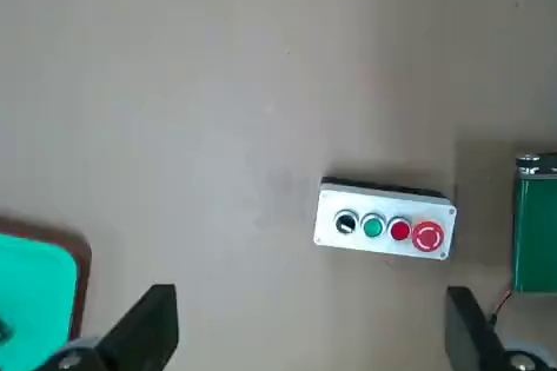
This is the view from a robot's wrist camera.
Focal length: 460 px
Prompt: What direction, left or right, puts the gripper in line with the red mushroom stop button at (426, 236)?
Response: Right

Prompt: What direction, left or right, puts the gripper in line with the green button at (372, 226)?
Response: Right

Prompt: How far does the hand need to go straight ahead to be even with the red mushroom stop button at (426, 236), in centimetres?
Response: Approximately 38.4 cm

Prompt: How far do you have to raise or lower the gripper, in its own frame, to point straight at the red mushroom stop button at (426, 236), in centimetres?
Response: 10.7 cm down

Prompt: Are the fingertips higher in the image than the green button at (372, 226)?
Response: No

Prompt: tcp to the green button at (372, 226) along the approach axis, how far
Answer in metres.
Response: Approximately 0.390 m

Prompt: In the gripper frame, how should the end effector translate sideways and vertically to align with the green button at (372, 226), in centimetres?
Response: 4.3 cm right / 9.8 cm down

